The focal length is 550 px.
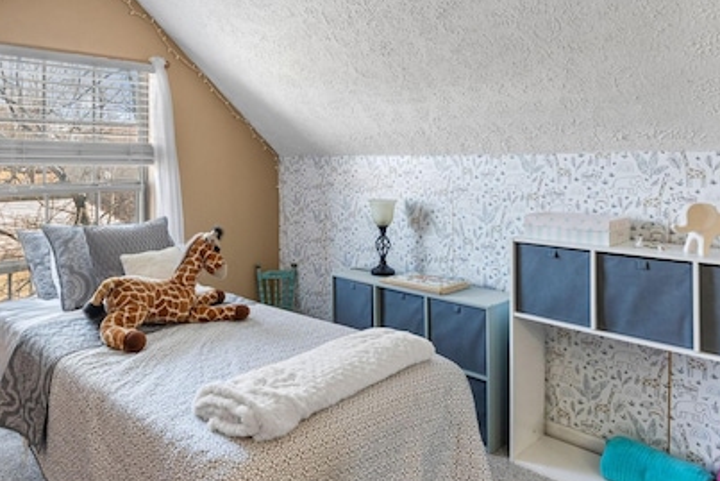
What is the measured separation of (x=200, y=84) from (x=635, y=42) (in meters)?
2.43

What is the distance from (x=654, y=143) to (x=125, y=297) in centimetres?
221

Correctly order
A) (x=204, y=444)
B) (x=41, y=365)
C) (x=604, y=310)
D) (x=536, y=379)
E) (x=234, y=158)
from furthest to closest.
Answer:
(x=234, y=158) → (x=536, y=379) → (x=604, y=310) → (x=41, y=365) → (x=204, y=444)

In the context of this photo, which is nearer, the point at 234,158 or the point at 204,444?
the point at 204,444

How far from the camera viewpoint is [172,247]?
8.65 feet

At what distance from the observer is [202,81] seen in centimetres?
338

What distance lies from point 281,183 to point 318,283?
0.77 m

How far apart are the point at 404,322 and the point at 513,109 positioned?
46.2 inches

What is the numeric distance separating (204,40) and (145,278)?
1.47 metres

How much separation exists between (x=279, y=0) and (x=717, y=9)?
1587 millimetres

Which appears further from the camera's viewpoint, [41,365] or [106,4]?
[106,4]

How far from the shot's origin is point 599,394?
107 inches

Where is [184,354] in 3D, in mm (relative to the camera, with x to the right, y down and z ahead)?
(-621, 401, 1895)

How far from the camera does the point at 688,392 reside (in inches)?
98.3

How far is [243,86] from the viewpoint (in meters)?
3.24

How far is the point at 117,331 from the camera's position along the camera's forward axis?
1908mm

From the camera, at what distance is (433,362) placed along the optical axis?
189cm

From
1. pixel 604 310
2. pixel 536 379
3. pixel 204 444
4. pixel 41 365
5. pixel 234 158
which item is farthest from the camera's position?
pixel 234 158

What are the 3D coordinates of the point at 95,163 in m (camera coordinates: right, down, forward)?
(-1.51, -0.44, 2.93)

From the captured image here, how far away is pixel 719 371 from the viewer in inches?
94.6

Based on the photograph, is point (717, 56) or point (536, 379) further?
point (536, 379)

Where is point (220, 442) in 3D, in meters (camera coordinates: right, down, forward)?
(-0.35, 0.49, 1.34)

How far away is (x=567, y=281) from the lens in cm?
244
